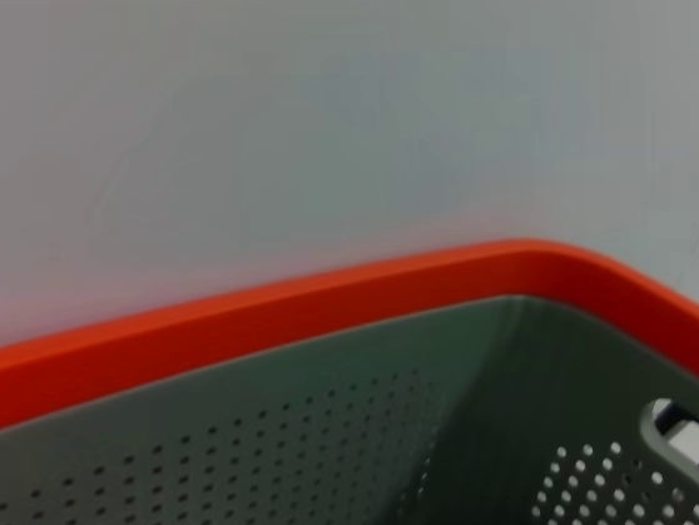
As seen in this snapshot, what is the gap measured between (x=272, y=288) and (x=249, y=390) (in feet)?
0.13

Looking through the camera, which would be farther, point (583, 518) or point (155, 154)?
point (583, 518)

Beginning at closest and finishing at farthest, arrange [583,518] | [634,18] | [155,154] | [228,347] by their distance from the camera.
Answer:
1. [155,154]
2. [228,347]
3. [634,18]
4. [583,518]

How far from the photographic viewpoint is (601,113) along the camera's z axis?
1.084 ft

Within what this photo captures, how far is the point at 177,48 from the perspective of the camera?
213 mm

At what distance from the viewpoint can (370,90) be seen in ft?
0.84

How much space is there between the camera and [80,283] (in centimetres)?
23.5

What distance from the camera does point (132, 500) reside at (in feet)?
0.90

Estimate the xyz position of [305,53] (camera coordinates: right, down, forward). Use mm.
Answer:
(-14, -64, 235)

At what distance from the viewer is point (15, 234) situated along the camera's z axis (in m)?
0.22

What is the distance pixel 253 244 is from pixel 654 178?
0.730 ft

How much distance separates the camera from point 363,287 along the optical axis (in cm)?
28.7

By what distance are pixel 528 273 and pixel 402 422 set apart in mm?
87

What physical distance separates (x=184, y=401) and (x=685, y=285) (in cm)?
33.4

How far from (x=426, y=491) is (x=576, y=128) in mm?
189

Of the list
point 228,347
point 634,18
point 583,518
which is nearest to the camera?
point 228,347

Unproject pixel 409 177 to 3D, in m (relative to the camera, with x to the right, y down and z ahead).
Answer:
(0.022, -0.032, 0.286)

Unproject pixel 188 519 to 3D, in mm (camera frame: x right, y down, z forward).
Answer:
(-62, 99, 295)

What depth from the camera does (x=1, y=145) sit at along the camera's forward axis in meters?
0.20

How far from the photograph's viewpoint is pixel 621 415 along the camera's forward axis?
32.8 centimetres

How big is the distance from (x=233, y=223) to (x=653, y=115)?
211mm

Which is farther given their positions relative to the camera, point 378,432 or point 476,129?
point 378,432
